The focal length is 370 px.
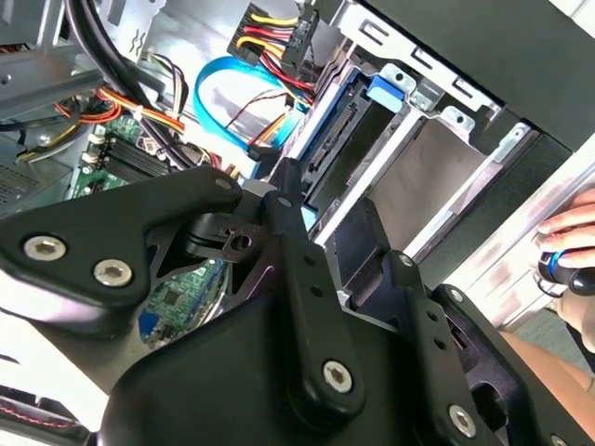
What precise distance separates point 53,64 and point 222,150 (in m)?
0.153

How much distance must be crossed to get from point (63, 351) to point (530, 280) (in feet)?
1.522

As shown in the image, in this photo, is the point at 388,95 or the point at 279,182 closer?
the point at 279,182

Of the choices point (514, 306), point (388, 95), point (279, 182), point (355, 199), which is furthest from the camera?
point (514, 306)

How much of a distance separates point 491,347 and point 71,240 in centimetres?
10.7

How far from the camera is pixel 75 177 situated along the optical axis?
35.9cm

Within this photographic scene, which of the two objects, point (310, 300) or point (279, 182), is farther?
point (279, 182)

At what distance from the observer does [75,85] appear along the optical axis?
0.256m

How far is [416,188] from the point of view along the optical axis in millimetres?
271

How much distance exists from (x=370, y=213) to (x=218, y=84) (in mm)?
227

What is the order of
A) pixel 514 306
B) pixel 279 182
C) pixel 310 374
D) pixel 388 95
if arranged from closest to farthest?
pixel 310 374 < pixel 279 182 < pixel 388 95 < pixel 514 306

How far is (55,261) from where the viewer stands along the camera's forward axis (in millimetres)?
63

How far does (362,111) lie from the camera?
176mm

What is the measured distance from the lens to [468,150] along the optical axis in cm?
21.2

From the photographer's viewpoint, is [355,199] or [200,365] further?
[355,199]

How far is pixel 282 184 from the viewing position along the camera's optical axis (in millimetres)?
132

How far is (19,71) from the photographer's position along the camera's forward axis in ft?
0.651

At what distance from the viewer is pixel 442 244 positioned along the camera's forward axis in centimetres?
18.7

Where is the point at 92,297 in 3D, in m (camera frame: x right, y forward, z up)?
(-0.034, 0.061, -0.013)

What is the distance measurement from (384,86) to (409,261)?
3.27 inches

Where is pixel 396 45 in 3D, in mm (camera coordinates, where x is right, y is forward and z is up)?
(40, 147, 71)

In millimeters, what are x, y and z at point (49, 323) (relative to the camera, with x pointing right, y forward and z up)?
(-43, 63, -18)

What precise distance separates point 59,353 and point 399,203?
258 mm
